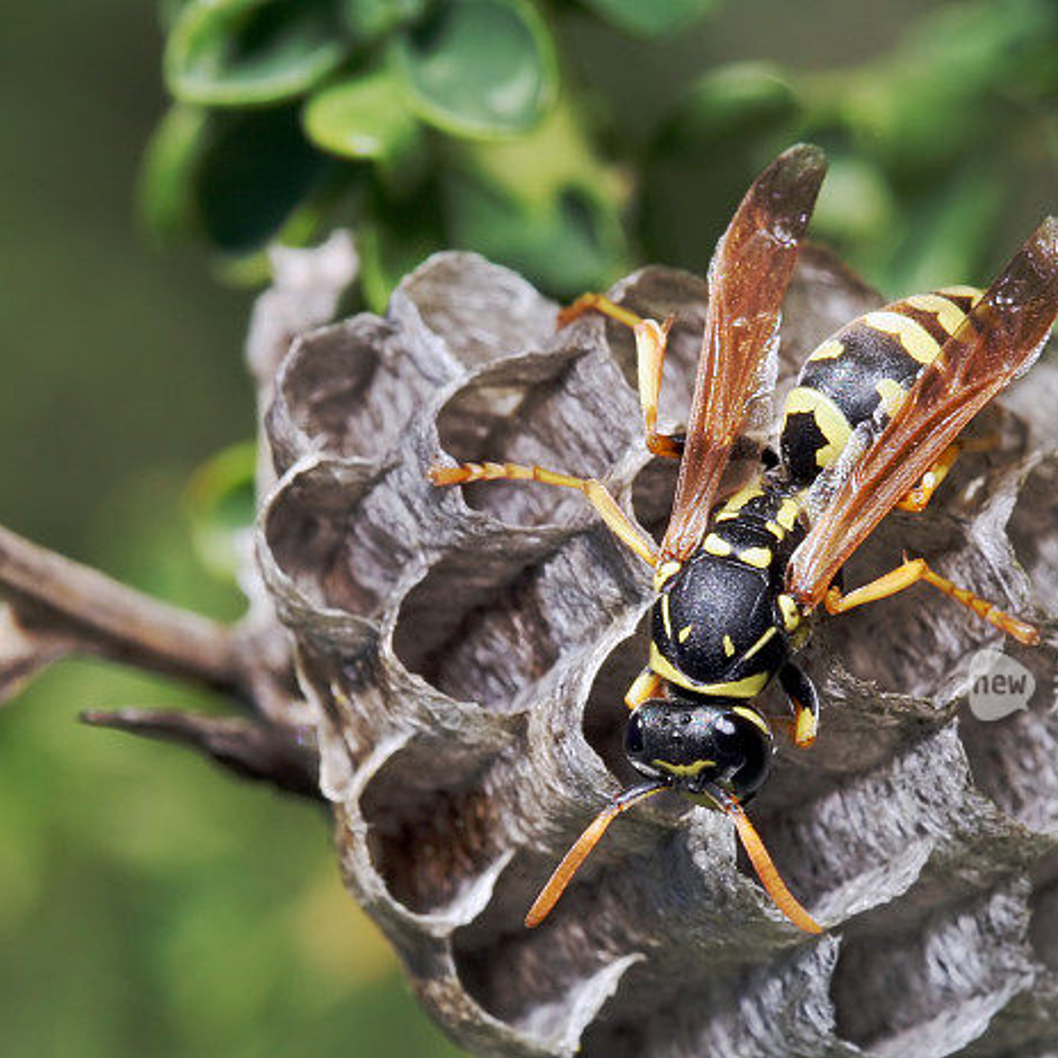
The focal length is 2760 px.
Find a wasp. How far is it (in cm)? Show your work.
Location: (792, 500)
Edge pixels: (532, 924), (1045, 220)
Span in pixels = √((1045 - 532)² + (924 - 220)²) = 871 px
Real span ≈ 2.3 cm
Distance = focal length × real span / span in pixels = 2760 × 2.3 / 871 = 7.3 cm
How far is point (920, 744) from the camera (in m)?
0.07
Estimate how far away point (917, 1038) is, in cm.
7.2
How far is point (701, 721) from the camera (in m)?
0.07
